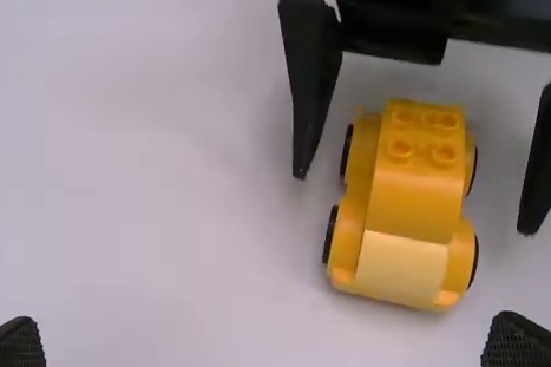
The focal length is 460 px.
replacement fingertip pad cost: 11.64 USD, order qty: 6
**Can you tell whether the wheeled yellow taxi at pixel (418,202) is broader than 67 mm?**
nope

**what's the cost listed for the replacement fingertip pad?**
The replacement fingertip pad costs 11.64 USD.

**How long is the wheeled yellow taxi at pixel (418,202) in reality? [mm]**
82 mm

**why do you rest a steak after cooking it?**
Resting lets the juices settle so less runs out when you cut it.

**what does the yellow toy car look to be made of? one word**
Plastic

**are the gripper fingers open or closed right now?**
Open, spread apart

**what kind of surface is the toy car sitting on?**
It's on a plain, smooth, whitish surface.

